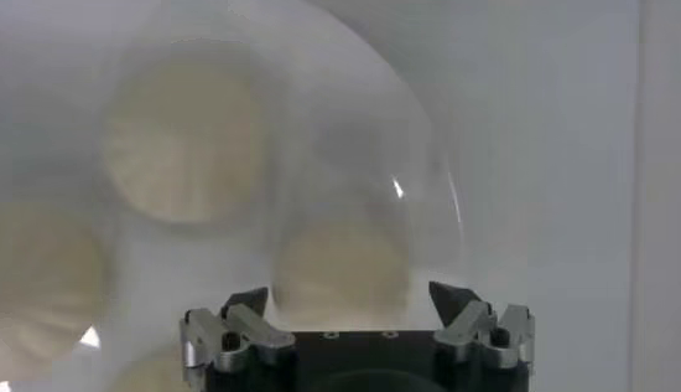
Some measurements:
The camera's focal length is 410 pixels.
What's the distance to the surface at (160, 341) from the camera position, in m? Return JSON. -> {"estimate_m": 0.214}
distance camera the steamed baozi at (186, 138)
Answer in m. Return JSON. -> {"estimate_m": 0.215}
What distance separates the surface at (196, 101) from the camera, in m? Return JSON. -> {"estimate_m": 0.213}
